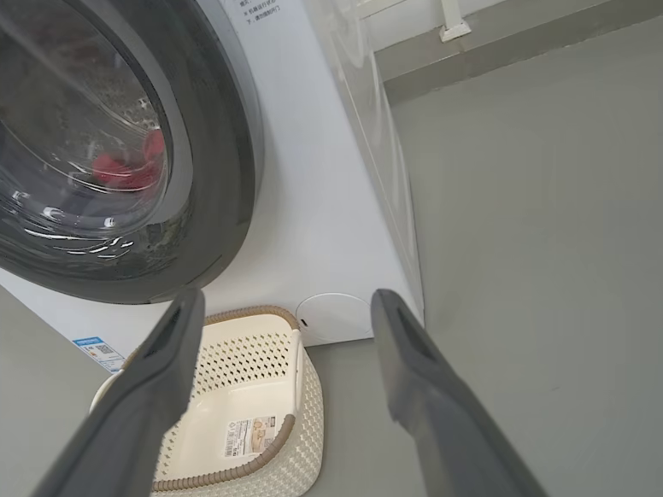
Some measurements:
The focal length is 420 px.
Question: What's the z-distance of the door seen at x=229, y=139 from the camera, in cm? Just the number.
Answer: 32.3

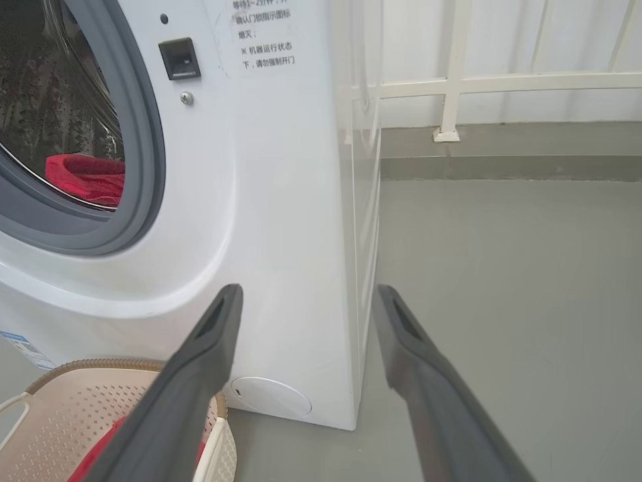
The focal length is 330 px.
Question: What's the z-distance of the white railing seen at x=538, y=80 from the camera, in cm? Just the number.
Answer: 79.2

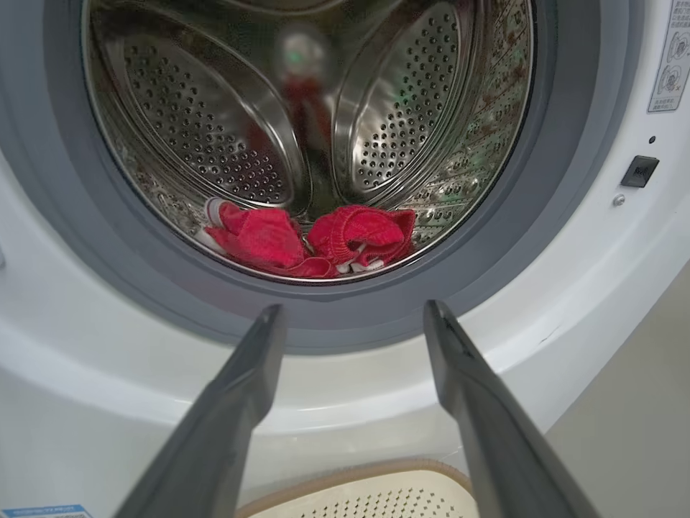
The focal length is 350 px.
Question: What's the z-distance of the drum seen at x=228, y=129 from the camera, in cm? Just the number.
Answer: 45.3

